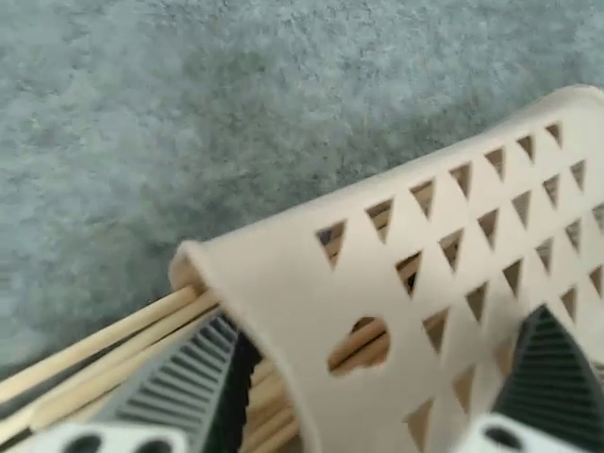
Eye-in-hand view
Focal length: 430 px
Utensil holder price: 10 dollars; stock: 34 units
Q: please estimate depth for the spot at (x=118, y=293)
A: Estimated at 16.0 cm.
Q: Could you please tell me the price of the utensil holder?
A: 10 dollars
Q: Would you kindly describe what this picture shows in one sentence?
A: A beige holder with triangular holes lies on a mottled grey surface with several thin wooden sticks inside it, and dark ribbed gripper fingers are visible at the bottom of the view.
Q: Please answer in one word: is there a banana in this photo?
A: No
Q: Figure out the depth difference between the spot at (x=486, y=115) and the closer chopsticks @ (x=95, y=362)
A: Approximately 9.4 cm.
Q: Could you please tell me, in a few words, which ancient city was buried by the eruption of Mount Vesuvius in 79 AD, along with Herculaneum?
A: Pompeii
Q: The spot at (x=153, y=133) to the chopsticks @ (x=95, y=362), how far?
A: Roughly 9.2 cm in a straight line.
Q: Estimate, in the real 3D scene, the distance from the spot at (x=486, y=115) to the spot at (x=179, y=291).
A: About 19.3 cm.
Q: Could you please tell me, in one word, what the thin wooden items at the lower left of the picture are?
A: Chopsticks
